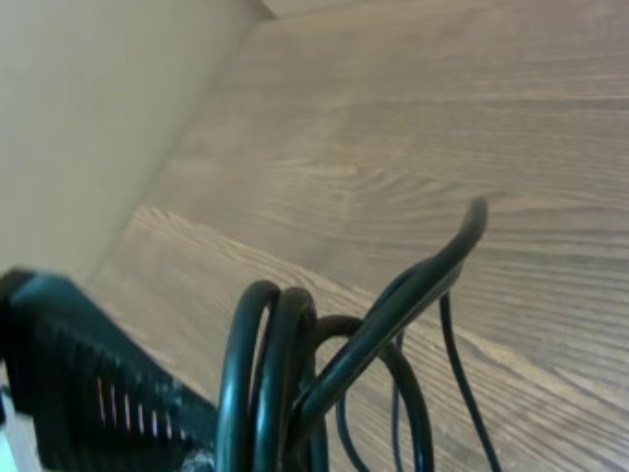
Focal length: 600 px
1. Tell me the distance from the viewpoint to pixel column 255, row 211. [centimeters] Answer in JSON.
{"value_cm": 73.4}
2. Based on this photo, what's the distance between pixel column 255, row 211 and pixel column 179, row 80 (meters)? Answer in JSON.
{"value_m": 0.380}
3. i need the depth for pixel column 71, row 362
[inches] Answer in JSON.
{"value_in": 6.3}
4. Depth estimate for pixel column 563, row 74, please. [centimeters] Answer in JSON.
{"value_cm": 53.0}
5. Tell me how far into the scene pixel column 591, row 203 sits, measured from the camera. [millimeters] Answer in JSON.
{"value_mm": 446}
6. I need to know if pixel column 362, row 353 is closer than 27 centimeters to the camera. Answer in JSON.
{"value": true}
